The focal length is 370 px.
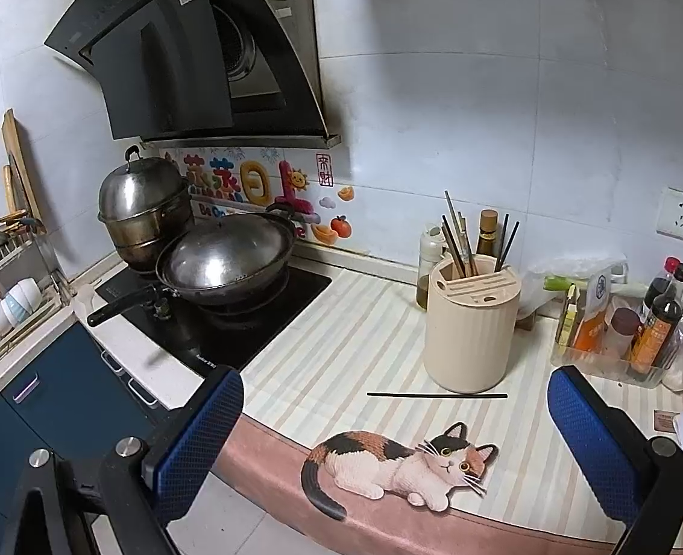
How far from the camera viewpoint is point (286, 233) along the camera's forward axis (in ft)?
2.825

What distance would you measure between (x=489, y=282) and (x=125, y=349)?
0.817 meters

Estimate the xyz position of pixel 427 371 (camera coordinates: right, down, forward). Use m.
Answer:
(0.153, 0.174, 0.646)

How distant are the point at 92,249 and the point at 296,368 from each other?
2.966ft

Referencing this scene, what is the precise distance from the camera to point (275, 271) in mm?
757

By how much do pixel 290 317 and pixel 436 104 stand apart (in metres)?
0.541

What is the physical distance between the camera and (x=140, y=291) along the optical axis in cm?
65.1

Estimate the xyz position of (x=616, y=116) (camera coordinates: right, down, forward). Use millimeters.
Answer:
(442, -263, 435)

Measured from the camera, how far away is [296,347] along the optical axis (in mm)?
747

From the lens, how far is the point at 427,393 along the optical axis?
61.2 cm

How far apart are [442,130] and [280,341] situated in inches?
21.05

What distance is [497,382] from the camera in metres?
0.589

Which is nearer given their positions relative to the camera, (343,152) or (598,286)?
(598,286)

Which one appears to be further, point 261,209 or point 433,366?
point 261,209

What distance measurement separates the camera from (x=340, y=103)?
71.8cm

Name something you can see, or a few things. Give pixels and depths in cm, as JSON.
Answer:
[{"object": "steel pot", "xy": [144, 206], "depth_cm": 88.2}, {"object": "cream utensil holder", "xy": [472, 326], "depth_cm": 50.3}, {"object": "wok", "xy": [227, 260], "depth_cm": 77.0}, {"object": "single black chopstick", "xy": [437, 396], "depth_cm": 60.2}]

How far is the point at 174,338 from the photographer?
79.6 centimetres

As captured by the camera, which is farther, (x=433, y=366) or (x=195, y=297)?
(x=195, y=297)
